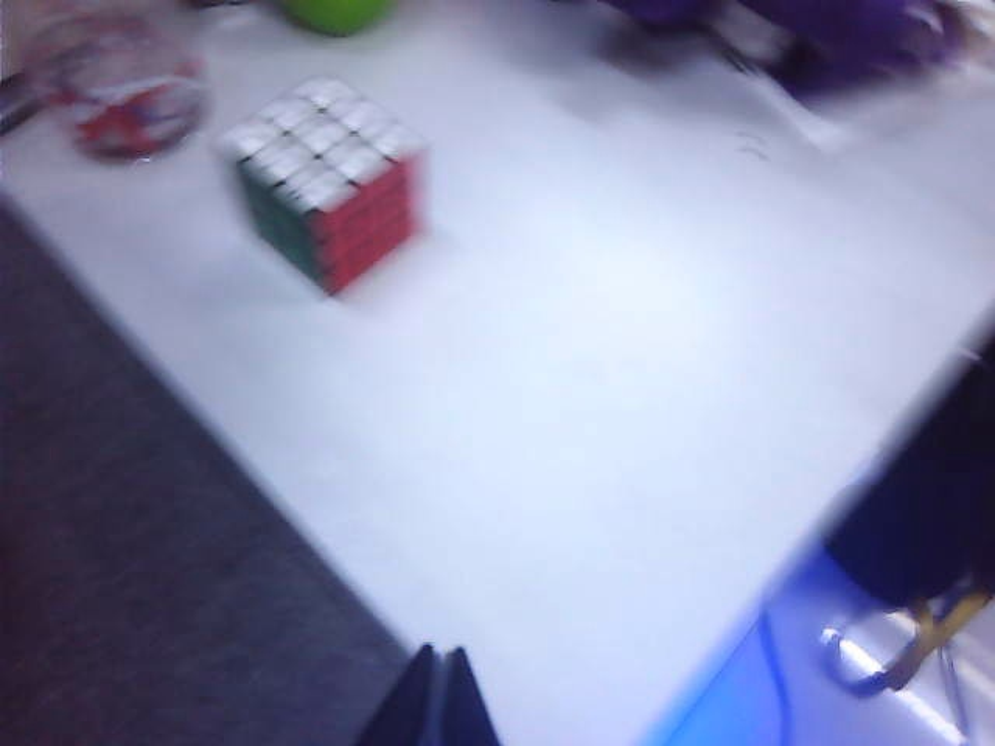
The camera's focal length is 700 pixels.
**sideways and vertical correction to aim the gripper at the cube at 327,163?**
0.06 m left and 0.02 m up.

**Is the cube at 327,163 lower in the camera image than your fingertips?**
No.

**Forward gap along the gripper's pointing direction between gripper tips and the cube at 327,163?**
0.21 m.

